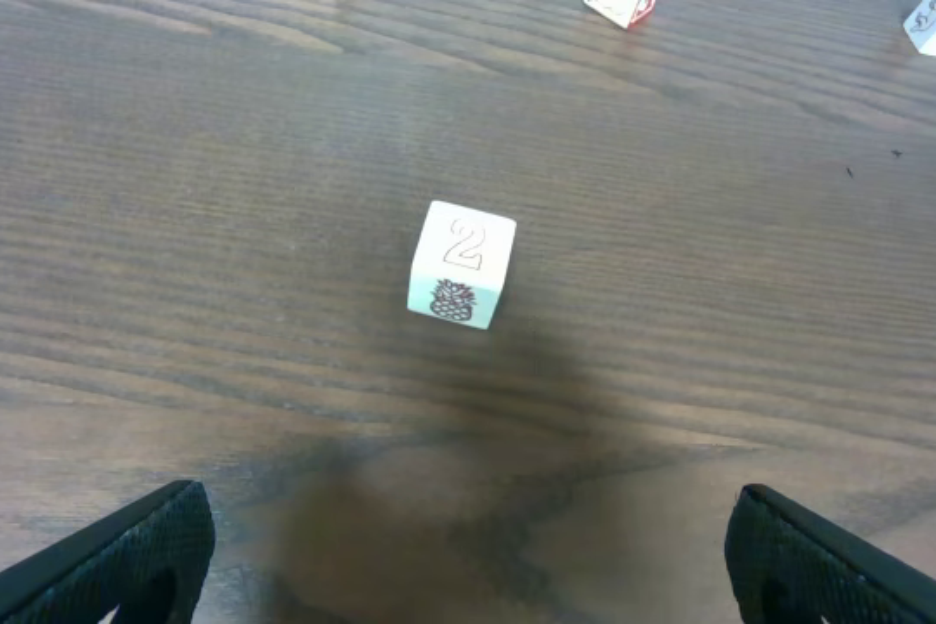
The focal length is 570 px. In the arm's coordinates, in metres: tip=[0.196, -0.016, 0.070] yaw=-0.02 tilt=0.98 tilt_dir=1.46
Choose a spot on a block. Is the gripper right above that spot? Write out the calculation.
Block: at (463, 253)
Going straight down, the gripper lands at: (419, 563)
Offset right in the picture ≈ 0.007 m
Offset up in the picture ≈ 0.088 m
Picture right, in the arm's axes = (cos(yaw), sin(yaw)) = (cos(-0.02), sin(-0.02)) = (1.000, -0.020)
Picture up, in the arm's axes = (-sin(yaw), cos(yaw)) = (0.020, 1.000)
Move = offset right × picture right + offset up × picture up = 0.007 × (1.000, -0.020) + 0.088 × (0.020, 1.000) = (0.009, 0.088) m
New position = tip + move = (0.196, -0.016) + (0.009, 0.088) = (0.205, 0.072) m
Distance to move = √(0.009² + 0.088²) = 0.088 m
Lined up (within 0.02 m)? 0.088 ≥ 0.02, so no
